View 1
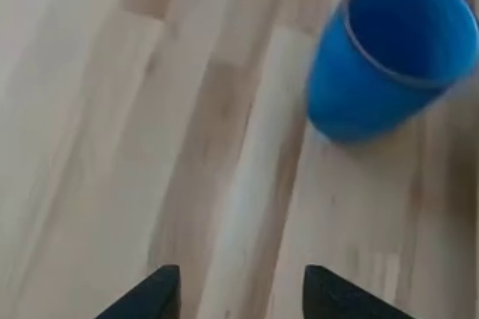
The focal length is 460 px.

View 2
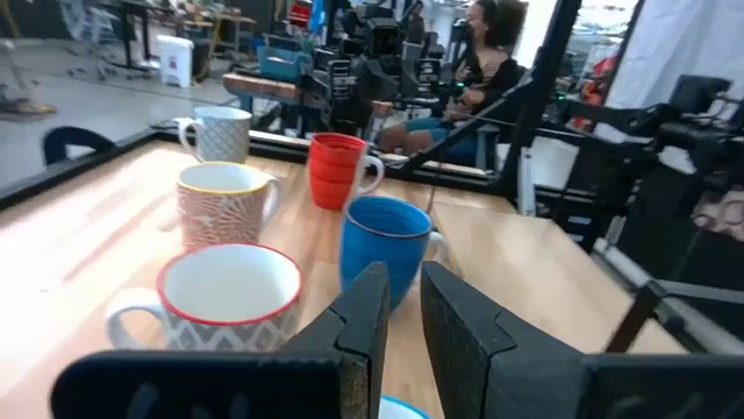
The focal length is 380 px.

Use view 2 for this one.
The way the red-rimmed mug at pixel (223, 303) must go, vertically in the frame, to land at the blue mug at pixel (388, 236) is up.
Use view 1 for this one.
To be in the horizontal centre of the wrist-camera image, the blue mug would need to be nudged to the left.
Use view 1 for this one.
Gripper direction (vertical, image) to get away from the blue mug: down.
